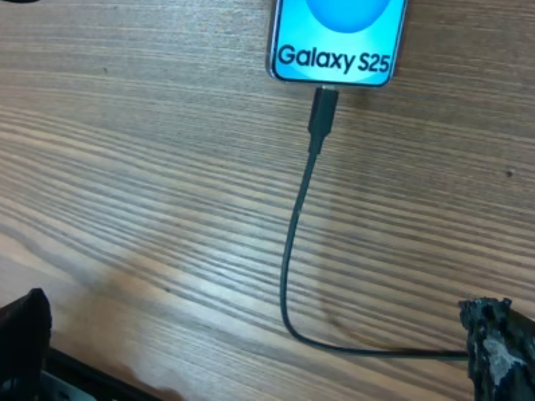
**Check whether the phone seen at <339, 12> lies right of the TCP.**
yes

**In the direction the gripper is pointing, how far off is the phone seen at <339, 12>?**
Still 13.8 cm.

